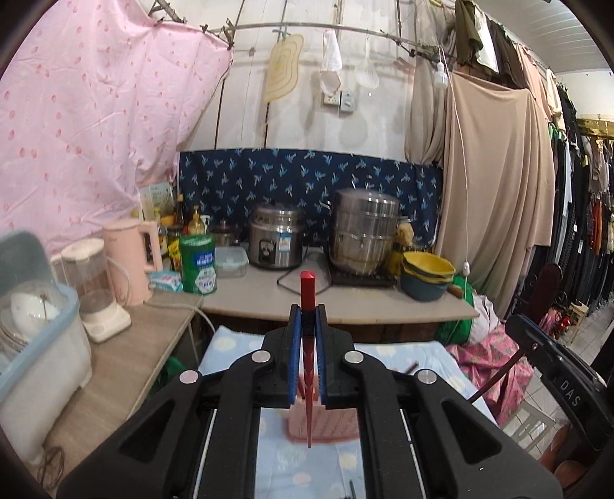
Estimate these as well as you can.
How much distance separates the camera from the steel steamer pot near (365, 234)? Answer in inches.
33.8 in
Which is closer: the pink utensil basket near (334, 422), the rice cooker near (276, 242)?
the pink utensil basket
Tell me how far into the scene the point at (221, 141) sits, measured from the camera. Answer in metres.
1.158 m
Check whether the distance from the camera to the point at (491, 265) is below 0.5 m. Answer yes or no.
no
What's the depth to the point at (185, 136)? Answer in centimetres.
101.0 cm
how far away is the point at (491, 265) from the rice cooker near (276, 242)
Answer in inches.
49.6 in
